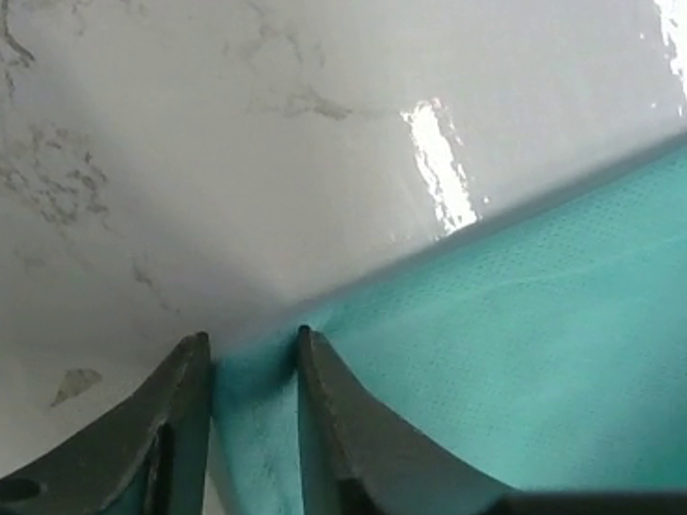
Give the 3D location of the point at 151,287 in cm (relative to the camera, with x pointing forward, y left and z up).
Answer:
(14.4, 3.9, -0.6)

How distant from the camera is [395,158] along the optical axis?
150 mm

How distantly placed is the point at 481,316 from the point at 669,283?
0.145 ft

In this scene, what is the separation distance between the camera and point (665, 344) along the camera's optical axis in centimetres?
17.6

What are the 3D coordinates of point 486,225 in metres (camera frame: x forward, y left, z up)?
(0.160, -0.030, 0.007)

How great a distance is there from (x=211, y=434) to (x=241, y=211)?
0.050 metres

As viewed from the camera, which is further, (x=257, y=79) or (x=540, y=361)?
(x=540, y=361)

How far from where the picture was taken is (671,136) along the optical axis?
6.51 inches

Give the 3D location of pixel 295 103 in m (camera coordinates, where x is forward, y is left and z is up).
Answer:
(0.141, 0.010, 0.030)

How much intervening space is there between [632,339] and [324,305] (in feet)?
0.238

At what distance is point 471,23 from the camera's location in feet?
0.478

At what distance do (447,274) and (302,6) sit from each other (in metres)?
0.063

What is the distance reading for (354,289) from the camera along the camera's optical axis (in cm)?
15.6

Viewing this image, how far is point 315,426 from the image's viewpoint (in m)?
0.115

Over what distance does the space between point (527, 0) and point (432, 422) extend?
0.092 meters

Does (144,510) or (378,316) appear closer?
(144,510)

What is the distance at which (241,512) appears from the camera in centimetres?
16.4

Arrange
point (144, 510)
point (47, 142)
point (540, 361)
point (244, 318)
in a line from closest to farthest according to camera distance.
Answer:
point (144, 510) → point (47, 142) → point (244, 318) → point (540, 361)

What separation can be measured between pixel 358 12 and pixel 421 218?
4.4 cm

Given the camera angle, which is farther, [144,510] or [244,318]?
[244,318]

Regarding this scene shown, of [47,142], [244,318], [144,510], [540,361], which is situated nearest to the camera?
[144,510]

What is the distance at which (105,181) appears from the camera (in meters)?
0.135

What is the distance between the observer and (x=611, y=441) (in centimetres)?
18.0
